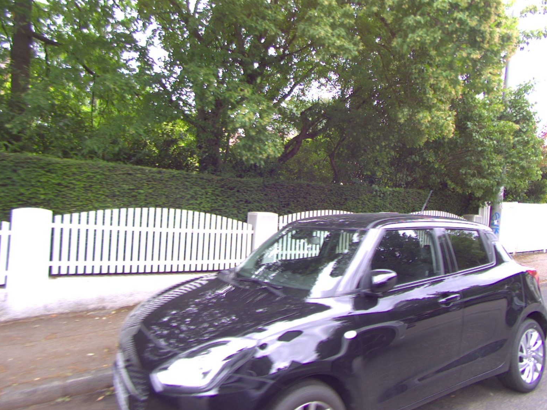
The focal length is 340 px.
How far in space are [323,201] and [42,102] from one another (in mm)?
5395

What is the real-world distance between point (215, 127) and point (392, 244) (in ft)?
17.4

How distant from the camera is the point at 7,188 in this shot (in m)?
4.38

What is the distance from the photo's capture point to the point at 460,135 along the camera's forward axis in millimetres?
9199

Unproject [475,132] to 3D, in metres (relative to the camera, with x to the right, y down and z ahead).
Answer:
(4.85, -1.67, 8.62)

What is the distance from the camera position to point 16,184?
4425mm

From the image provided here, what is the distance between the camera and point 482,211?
10.3 m

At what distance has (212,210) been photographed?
6143 mm

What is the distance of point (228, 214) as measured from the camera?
6.28m

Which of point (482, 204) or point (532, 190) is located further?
point (532, 190)

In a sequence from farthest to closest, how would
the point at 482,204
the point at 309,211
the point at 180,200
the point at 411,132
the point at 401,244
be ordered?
the point at 482,204, the point at 309,211, the point at 411,132, the point at 180,200, the point at 401,244

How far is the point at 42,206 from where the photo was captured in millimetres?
4646

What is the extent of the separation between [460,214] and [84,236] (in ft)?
32.0

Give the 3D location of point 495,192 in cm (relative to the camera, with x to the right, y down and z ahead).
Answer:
(616, -33, 1000)

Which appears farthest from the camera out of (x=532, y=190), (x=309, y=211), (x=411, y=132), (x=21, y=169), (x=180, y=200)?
(x=532, y=190)

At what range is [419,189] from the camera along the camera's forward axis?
9.38 m

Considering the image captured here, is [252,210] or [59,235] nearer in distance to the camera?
[59,235]

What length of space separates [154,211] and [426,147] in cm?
850

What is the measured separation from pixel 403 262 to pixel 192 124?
523 cm

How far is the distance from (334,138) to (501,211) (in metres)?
5.66

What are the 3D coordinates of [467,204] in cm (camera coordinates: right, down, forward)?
(558, -2, 1033)

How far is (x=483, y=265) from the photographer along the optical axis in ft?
10.2

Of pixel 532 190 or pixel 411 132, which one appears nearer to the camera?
pixel 411 132
